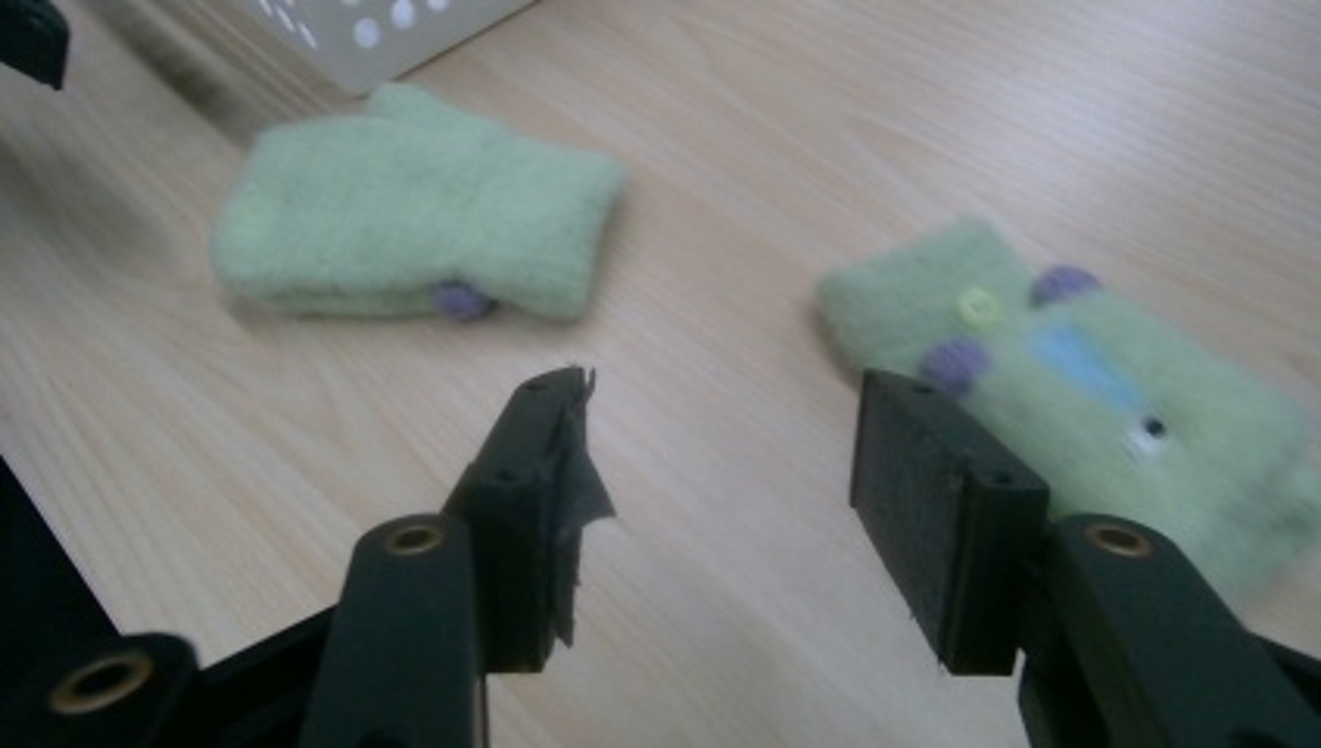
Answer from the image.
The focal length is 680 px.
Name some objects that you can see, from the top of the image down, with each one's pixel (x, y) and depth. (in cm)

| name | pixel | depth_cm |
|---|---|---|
| green felt glove | [400, 201] | 19.2 |
| green felt glove | [1126, 416] | 14.9 |

